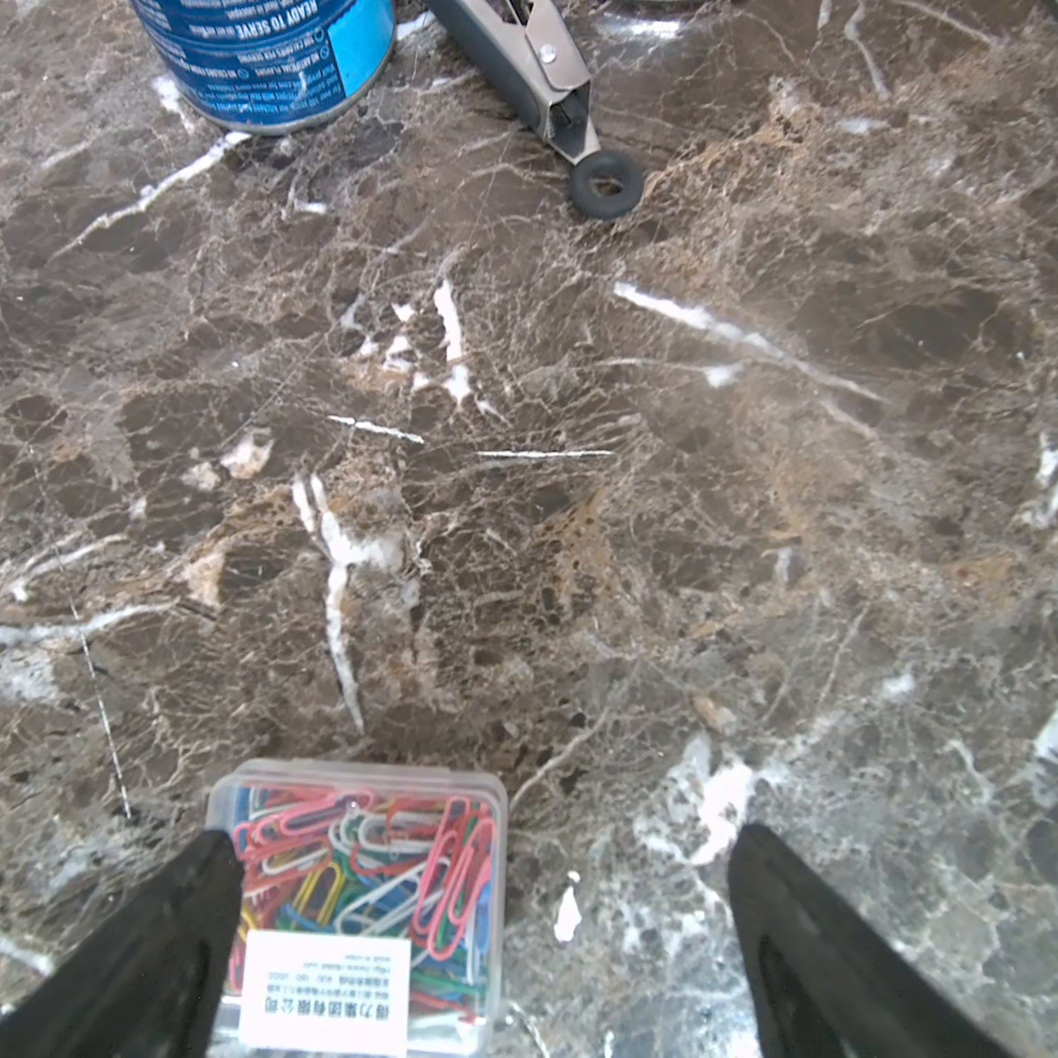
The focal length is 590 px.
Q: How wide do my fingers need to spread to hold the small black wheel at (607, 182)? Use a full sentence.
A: The small black wheel at (607, 182) is roughly 2.3 centimetres across.
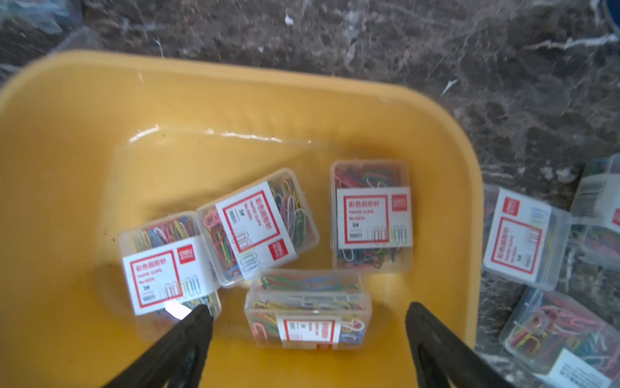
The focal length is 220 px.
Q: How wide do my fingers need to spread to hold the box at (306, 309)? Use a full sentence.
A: The box at (306, 309) is roughly 4.9 centimetres across.
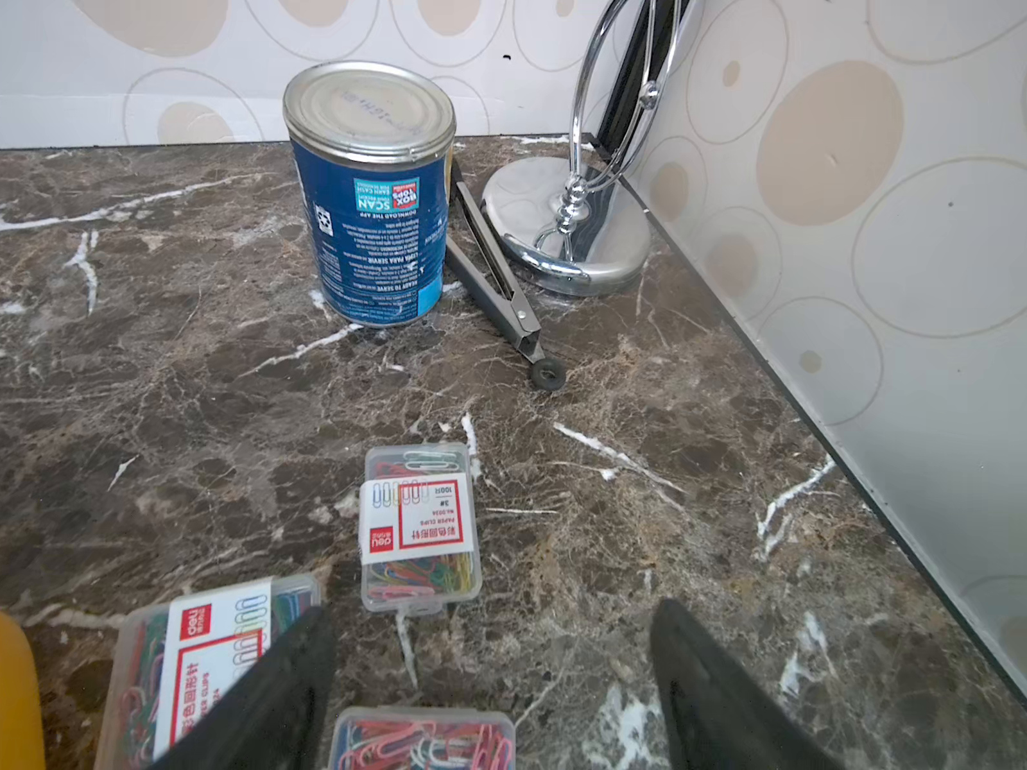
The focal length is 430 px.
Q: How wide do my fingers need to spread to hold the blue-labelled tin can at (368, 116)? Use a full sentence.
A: The blue-labelled tin can at (368, 116) is roughly 7.6 centimetres across.
